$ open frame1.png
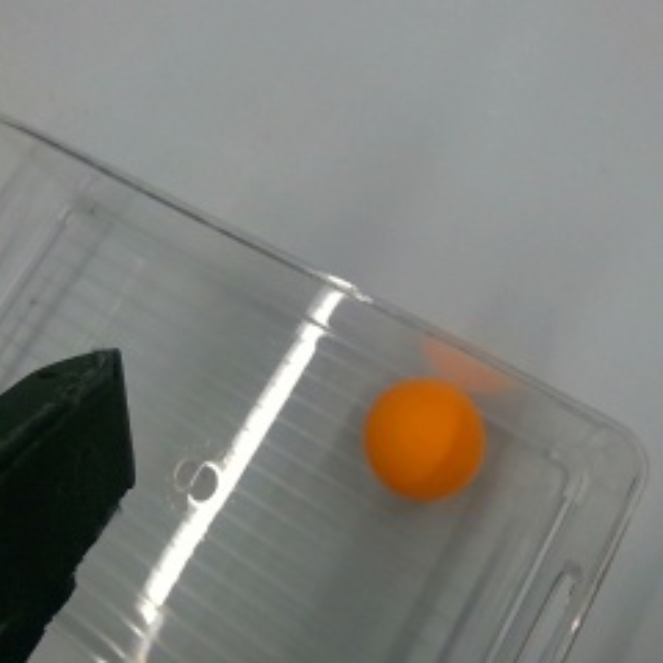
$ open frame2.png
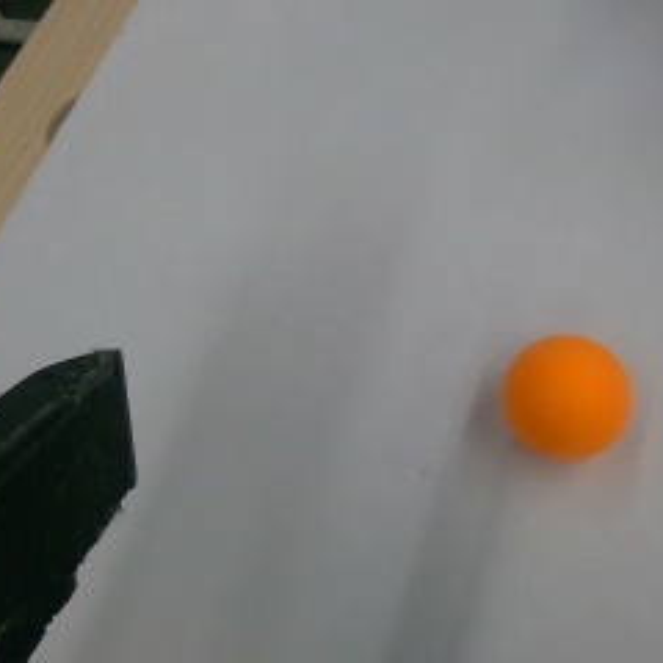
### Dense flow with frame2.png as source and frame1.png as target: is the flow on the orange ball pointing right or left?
left

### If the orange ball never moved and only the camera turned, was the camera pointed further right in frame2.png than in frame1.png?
no

